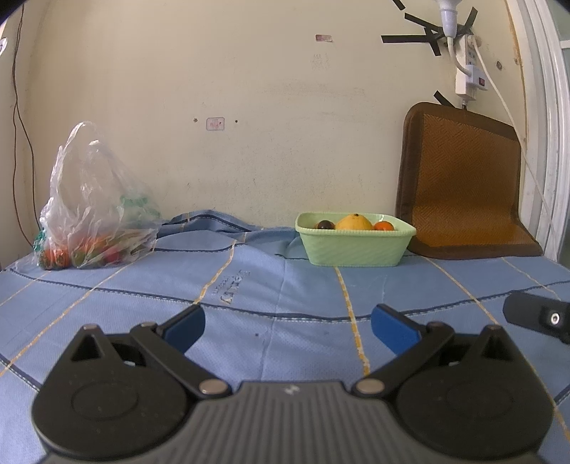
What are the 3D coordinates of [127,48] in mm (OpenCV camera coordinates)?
(-339, -406, 352)

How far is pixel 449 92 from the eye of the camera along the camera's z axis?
1.365 feet

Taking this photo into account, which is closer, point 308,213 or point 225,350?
point 225,350

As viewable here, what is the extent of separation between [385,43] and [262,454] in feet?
1.928

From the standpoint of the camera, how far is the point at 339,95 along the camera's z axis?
0.423 meters

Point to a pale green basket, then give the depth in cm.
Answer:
[352, 246], 34.2 cm

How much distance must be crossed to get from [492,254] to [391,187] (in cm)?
23.6

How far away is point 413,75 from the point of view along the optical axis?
0.408m

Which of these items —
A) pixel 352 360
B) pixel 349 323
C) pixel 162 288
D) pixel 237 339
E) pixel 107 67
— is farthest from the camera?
pixel 107 67

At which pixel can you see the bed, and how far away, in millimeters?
[292,306], 260 millimeters

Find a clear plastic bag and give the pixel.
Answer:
[93, 211]

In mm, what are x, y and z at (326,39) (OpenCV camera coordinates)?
(64, -382, 384)

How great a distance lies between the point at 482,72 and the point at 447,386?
57.6cm

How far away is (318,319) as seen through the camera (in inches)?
9.40

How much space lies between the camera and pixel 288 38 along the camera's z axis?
381 mm

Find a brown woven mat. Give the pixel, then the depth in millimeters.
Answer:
(459,186), 462 millimeters

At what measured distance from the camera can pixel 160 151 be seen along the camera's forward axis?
43.9 cm

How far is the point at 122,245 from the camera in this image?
360mm

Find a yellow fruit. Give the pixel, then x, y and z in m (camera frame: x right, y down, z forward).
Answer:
(353,221), at (0.090, -0.034, 0.380)

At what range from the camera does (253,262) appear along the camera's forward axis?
363 mm

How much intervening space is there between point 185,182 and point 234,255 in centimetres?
19.4

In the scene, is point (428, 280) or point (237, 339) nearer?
point (237, 339)
